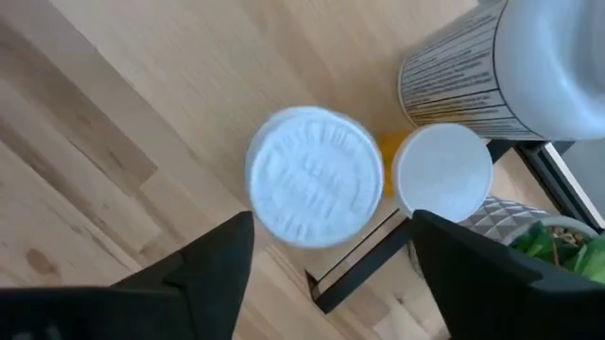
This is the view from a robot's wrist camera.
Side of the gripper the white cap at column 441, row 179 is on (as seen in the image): right
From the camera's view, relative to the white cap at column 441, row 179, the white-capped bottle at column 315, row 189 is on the left.
